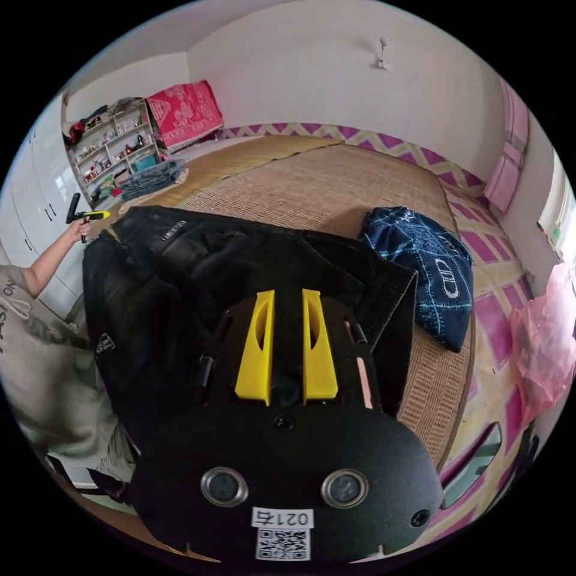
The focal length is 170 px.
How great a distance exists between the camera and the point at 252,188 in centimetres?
56.6

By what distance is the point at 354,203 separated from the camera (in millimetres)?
491

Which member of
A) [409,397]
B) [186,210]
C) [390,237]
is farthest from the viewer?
[186,210]

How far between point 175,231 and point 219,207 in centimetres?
16.9

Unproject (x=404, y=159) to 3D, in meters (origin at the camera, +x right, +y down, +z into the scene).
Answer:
(0.997, -1.173, 1.024)

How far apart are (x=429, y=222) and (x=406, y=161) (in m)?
1.276

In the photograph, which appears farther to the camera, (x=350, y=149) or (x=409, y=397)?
(x=350, y=149)

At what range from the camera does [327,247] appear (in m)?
0.300

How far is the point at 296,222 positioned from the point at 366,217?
19.7cm

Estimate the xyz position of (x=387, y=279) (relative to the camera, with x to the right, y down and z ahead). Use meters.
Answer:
(0.141, -0.019, 0.228)

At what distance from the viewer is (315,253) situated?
12.07 inches

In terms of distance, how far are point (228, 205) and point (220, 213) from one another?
51 mm

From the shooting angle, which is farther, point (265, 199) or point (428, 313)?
point (265, 199)

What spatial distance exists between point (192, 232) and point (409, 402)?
57.3 cm

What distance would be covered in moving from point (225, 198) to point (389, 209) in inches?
21.00

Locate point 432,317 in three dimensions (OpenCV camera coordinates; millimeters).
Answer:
(240, 41, 231)

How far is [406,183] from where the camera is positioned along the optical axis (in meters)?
0.661

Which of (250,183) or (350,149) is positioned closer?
(250,183)

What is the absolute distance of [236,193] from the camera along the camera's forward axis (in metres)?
0.544

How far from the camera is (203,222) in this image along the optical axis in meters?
0.405

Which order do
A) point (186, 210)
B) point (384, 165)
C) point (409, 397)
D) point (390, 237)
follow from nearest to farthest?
1. point (409, 397)
2. point (390, 237)
3. point (186, 210)
4. point (384, 165)

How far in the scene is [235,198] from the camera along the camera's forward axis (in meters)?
0.518

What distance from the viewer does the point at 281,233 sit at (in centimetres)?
34.7
